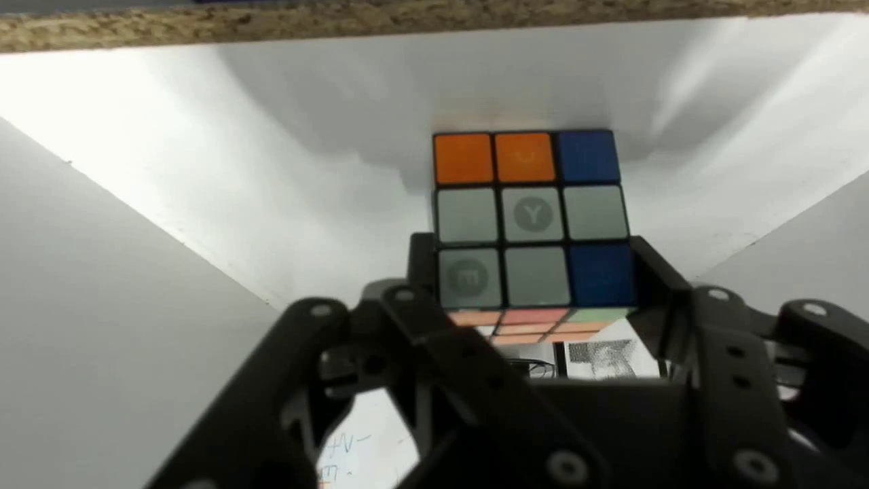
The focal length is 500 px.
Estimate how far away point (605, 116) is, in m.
0.147
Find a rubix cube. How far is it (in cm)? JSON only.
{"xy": [532, 248], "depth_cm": 14.5}
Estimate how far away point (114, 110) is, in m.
0.136
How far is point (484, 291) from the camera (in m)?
0.142
